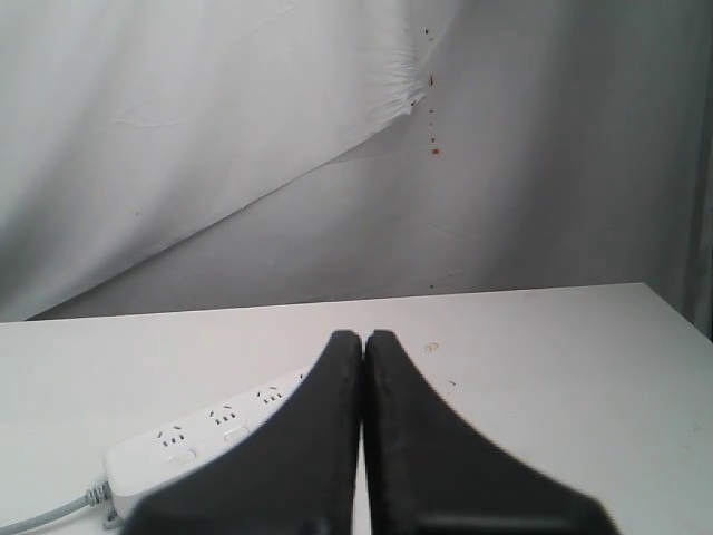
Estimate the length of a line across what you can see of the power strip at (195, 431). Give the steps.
Physical size ≈ 15.4 cm
Edges: (111, 487), (275, 380)
Size in the image = √((275 - 111)² + (487 - 380)²) = 196 px
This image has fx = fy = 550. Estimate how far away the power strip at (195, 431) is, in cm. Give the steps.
Depth = focal length × physical size / size in the image = 550 × 15.4 / 196 = 43.2 cm
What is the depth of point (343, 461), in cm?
6.6
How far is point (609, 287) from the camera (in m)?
0.700
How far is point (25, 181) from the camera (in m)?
0.937
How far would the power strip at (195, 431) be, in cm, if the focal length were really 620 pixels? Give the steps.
Depth = focal length × physical size / size in the image = 620 × 15.4 / 196 = 48.7 cm
